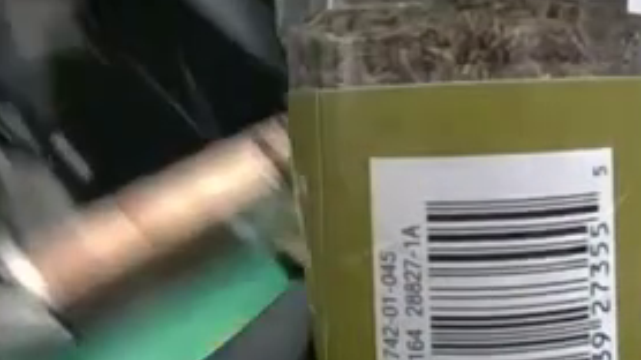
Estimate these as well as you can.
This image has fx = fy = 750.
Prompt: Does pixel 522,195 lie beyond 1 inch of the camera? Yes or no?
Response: Yes

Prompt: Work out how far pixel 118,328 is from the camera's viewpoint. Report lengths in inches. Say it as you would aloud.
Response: Twenty-four inches

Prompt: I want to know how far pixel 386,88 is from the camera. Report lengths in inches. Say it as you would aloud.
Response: Three inches

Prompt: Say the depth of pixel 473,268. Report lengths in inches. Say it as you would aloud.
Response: Three inches

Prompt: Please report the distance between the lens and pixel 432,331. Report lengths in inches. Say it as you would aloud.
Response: Three inches

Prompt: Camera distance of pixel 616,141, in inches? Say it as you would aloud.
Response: Three inches

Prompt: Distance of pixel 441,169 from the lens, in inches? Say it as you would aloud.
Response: Three inches

